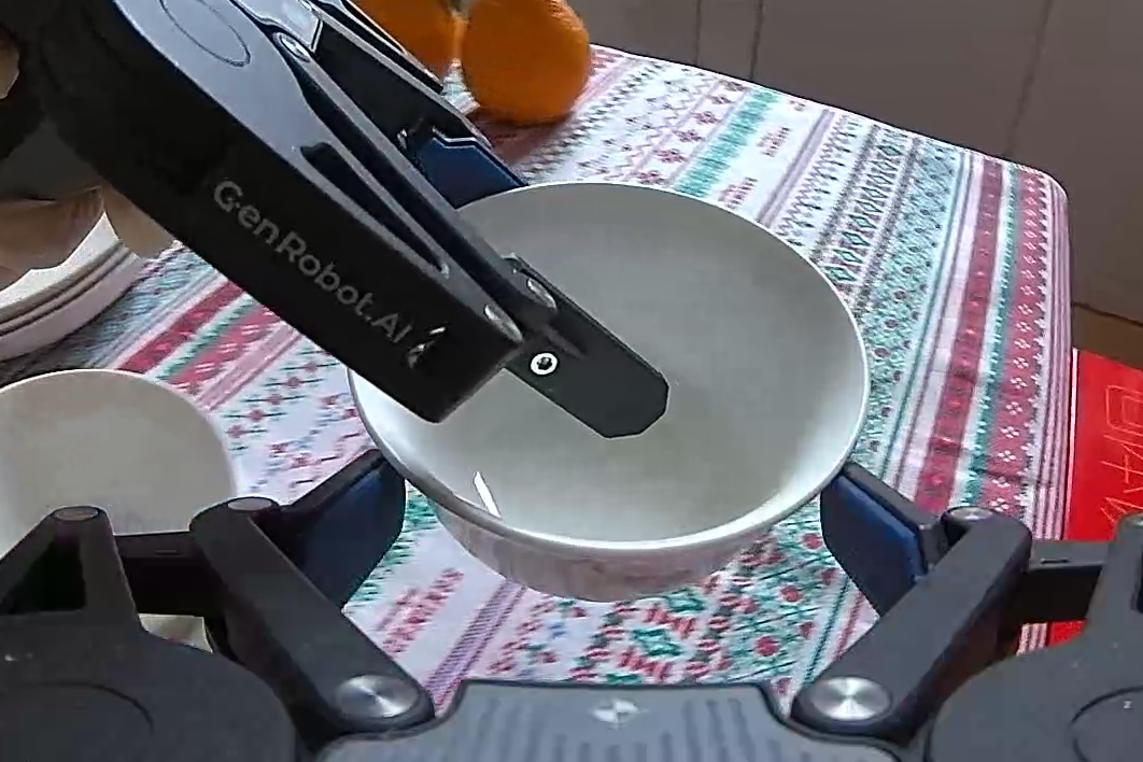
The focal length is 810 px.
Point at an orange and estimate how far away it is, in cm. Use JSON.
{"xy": [524, 39], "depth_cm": 44.5}
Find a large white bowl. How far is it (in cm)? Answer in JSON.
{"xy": [758, 346], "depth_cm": 18.2}
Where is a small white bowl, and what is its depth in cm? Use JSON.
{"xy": [117, 442], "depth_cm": 22.4}
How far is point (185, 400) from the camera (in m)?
0.208
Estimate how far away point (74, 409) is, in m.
0.214
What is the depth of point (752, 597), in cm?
24.2
